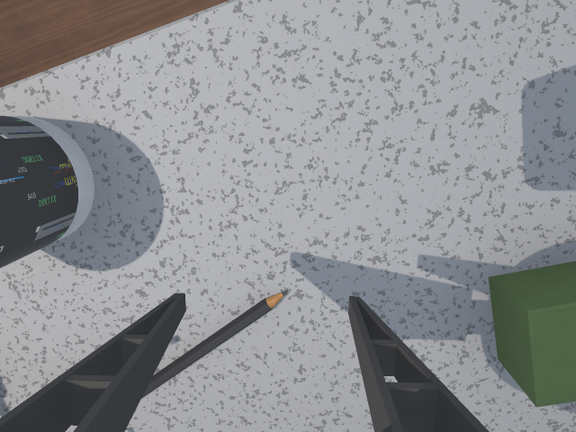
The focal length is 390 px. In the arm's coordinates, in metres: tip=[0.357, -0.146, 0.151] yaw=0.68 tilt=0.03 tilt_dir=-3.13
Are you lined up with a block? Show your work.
Block: pixel (537, 330)
Where the gripper would land: (280, 238)
Gap right in the picture ≈ 0.116 m
Gap up in the picture ≈ -0.027 m
Picture right, in the arm's axes = (cos(yaw), sin(yaw)) = (cos(0.68), sin(0.68)) = (0.778, 0.629)
Picture up, in the arm's axes = (-sin(yaw), cos(yaw)) = (-0.629, 0.778)
Move = gap right × picture right + gap up × picture up = 0.116 × (0.778, 0.629) + (-0.027) × (-0.629, 0.778) = (0.107, 0.052) m
New position = tip + move = (0.357, -0.146) + (0.107, 0.052) = (0.464, -0.094) m
Length of the move = √(0.107² + 0.052²) = 0.119 m
Lined up (within 0.02 m)? 0.119 ≥ 0.02, so no
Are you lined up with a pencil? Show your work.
Pencil: pixel (213, 341)
Where the gripper would land: (280, 238)
Gap right in the picture ≈ -0.037 m
Gap up in the picture ≈ -0.058 m
Picture right, in the arm's axes = (cos(yaw), sin(yaw)) = (cos(0.68), sin(0.68)) = (0.778, 0.629)
Picture up, in the arm's axes = (-sin(yaw), cos(yaw)) = (-0.629, 0.778)
Move = gap right × picture right + gap up × picture up = -0.037 × (0.778, 0.629) + (-0.058) × (-0.629, 0.778) = (0.008, -0.068) m
New position = tip + move = (0.357, -0.146) + (0.008, -0.068) = (0.365, -0.214) m
Length of the move = √(0.008² + (-0.068)²) = 0.068 m
Lined up (within 0.02 m)? 0.068 ≥ 0.02, so no
